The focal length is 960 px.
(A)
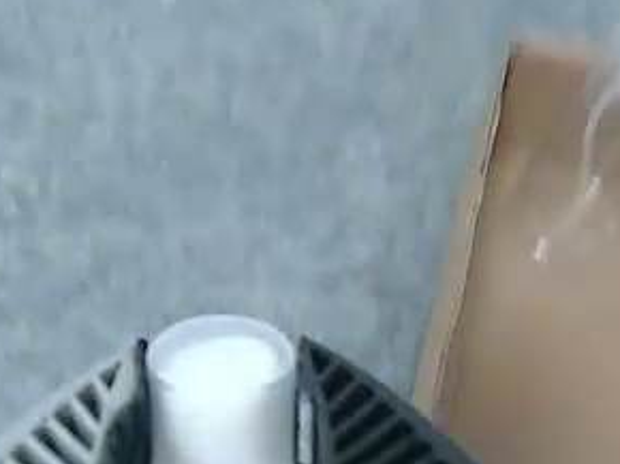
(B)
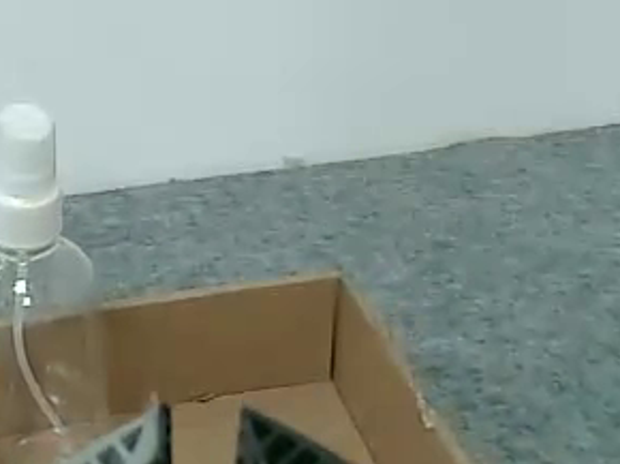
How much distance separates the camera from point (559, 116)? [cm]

61.2cm.

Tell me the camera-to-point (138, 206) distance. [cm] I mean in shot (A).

32.1cm.

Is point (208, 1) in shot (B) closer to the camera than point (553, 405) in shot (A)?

Nope.

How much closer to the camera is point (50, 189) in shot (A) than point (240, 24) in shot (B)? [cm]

18.7cm.

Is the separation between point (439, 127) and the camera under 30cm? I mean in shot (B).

Nope.

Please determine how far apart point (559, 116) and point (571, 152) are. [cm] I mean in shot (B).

4.9cm.

